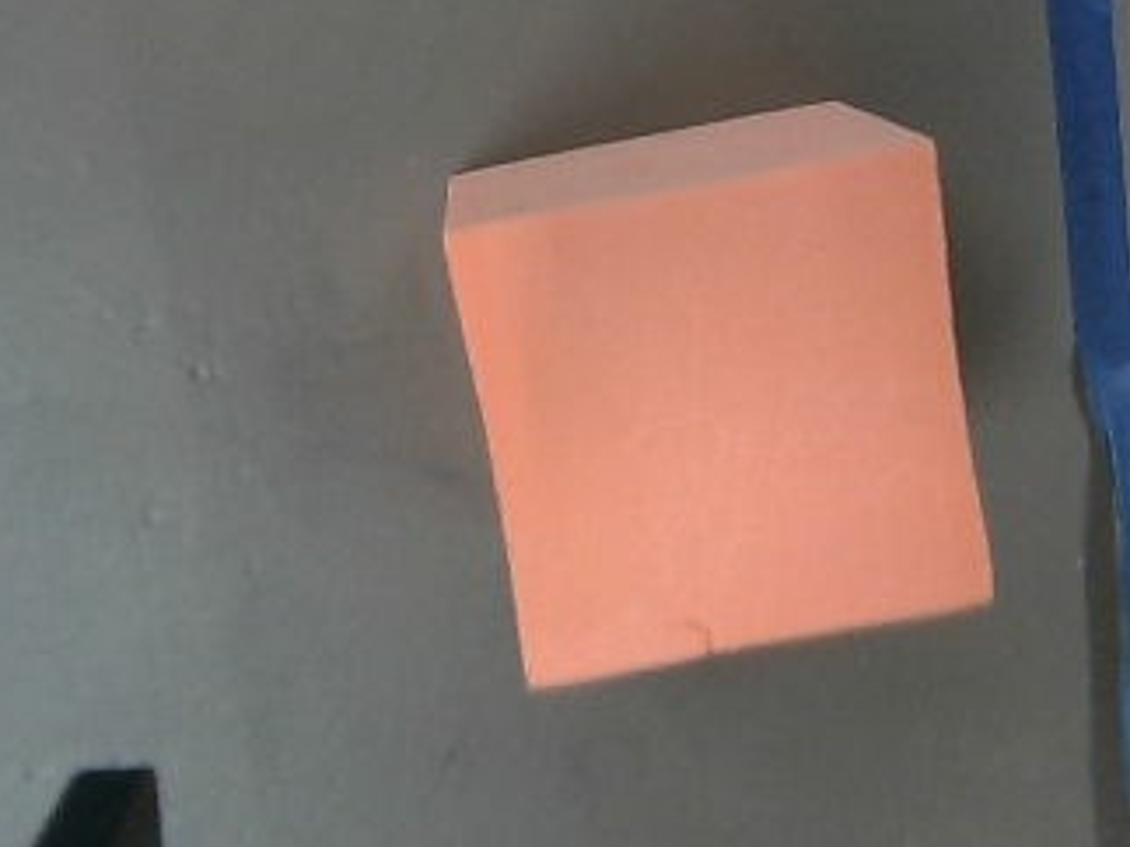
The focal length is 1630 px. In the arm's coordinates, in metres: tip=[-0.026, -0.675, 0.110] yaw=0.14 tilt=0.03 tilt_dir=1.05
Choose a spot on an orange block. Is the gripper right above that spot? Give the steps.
Orange block: pixel (722, 393)
Spot straight below the gripper: (616, 633)
Offset right in the picture: about 0.014 m
Offset up in the picture: about 0.031 m
Picture right, in the arm's axes = (cos(yaw), sin(yaw)) = (cos(0.14), sin(0.14)) = (0.990, 0.140)
Picture up, in the arm's axes = (-sin(yaw), cos(yaw)) = (-0.140, 0.990)
Move = offset right * picture right + offset up * picture up = 0.014 * (0.990, 0.140) + 0.031 * (-0.140, 0.990) = (0.010, 0.033) m
Target = tip + move = (-0.026, -0.675) + (0.010, 0.033) = (-0.016, -0.642) m
Length of the move = sqrt(0.010^2 + 0.033^2) = 0.034 m
Lined up (within 0.02 m)? 0.034 >= 0.02, so no
